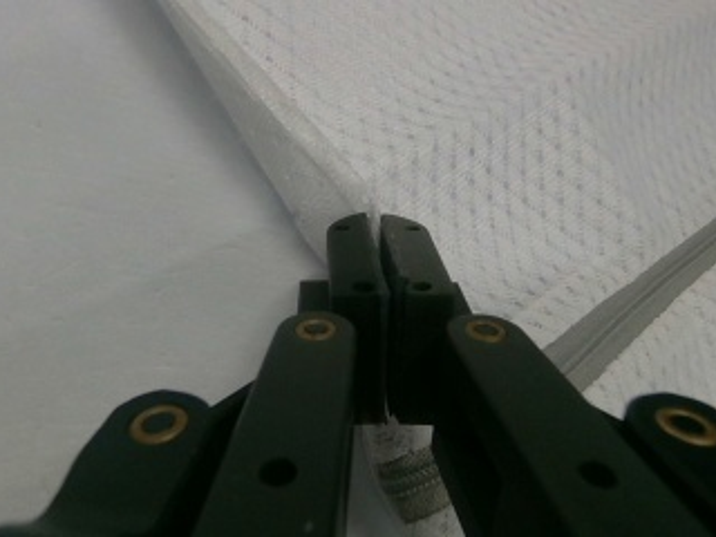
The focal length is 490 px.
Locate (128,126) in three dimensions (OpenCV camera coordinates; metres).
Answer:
(-0.053, -0.033, 0.110)

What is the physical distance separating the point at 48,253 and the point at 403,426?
0.263ft

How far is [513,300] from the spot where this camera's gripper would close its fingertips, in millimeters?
38

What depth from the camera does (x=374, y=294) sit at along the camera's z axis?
0.084 metres

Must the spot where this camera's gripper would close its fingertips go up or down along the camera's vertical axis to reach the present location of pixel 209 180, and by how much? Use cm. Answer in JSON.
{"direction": "up", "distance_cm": 2.3}

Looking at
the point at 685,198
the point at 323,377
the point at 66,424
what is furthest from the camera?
the point at 685,198

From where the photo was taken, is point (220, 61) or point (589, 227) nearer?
point (220, 61)

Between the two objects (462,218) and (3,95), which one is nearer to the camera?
(3,95)

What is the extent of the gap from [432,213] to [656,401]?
78 millimetres

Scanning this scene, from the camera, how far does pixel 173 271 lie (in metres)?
0.104

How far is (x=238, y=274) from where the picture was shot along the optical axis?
0.109m

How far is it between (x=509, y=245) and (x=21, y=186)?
122mm

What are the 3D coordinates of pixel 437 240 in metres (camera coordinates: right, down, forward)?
(0.021, -0.008, 0.132)

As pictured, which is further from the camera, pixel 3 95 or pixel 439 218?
pixel 439 218

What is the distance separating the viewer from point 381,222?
10.9 centimetres

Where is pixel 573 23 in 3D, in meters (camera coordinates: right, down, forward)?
(0.078, -0.089, 0.178)

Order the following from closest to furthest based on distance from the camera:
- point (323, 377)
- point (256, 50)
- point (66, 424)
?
point (323, 377) → point (66, 424) → point (256, 50)

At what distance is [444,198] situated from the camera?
13.6 cm

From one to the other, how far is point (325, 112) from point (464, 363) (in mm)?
84

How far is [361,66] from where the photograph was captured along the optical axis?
138 mm

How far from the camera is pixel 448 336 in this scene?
78 millimetres

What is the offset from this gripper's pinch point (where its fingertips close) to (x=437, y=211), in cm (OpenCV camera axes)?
(1.6, -1.8, 2.3)

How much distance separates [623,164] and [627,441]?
0.129m

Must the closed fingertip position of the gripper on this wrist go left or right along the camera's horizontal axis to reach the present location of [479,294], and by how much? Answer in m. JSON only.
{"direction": "right", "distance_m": 0.026}

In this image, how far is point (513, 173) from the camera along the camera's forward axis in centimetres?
14.8

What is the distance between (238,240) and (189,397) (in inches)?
2.08

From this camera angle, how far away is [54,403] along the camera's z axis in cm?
9.0
